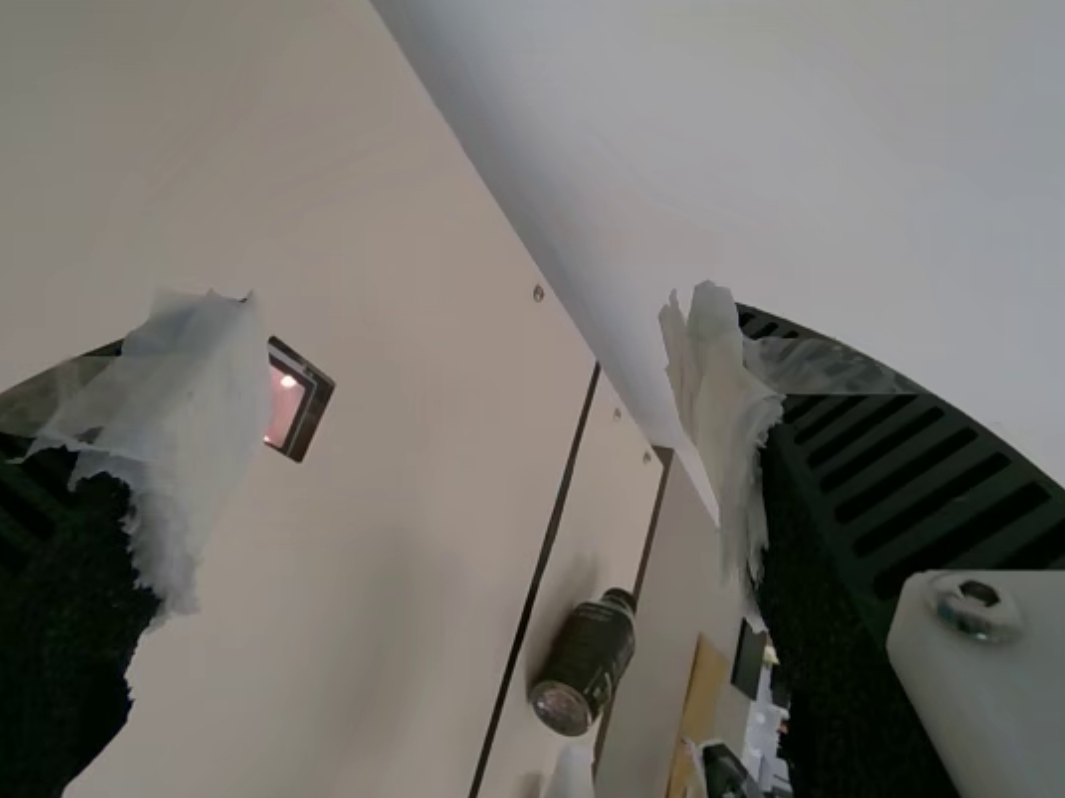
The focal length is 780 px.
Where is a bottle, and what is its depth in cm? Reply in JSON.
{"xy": [582, 663], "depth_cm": 74.8}
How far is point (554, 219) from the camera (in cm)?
68.2
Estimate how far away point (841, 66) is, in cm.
45.7
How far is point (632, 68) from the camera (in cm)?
51.1
